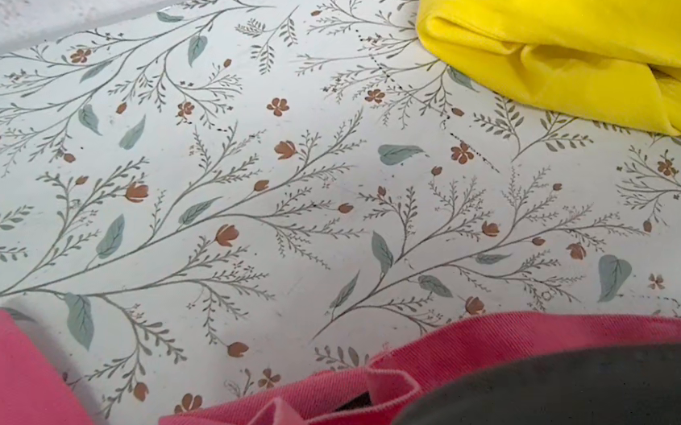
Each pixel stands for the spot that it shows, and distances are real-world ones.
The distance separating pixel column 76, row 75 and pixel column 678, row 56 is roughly 44 centimetres.
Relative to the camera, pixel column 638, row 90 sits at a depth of 35 centimetres.
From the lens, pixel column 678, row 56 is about 34 centimetres away.
